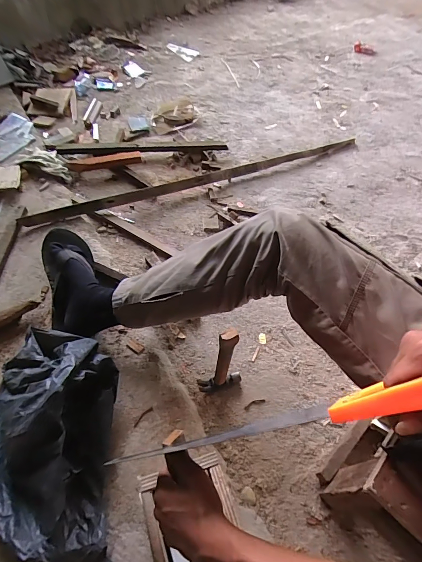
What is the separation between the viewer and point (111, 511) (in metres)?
0.534

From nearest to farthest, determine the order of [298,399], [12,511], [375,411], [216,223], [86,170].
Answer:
[375,411]
[12,511]
[298,399]
[216,223]
[86,170]

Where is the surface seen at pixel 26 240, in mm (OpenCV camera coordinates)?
(-500, -109, 871)

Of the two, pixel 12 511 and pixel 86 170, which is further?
pixel 86 170

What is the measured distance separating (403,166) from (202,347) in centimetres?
98.7

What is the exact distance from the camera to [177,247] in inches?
35.93

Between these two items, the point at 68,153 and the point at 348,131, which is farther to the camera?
the point at 348,131

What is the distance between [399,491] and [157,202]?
35.22 inches

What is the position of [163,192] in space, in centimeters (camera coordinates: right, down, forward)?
(-15.1, -28.0, 101.5)

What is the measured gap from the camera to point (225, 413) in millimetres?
660

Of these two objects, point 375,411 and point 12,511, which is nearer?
point 375,411

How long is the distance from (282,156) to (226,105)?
465 mm

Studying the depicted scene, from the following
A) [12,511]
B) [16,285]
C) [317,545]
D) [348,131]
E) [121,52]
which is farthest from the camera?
[121,52]

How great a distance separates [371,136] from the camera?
4.108 feet

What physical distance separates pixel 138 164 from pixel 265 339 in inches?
28.70

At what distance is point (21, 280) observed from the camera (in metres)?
0.797

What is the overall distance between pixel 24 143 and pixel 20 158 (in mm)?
98

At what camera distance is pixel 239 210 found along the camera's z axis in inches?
39.34

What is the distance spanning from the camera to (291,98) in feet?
4.612

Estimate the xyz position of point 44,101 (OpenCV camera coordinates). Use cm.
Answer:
(-66.3, -71.5, 127.6)

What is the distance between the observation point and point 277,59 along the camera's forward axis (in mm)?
1605

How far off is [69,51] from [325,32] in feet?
4.486

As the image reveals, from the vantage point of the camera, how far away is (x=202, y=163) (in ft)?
3.680
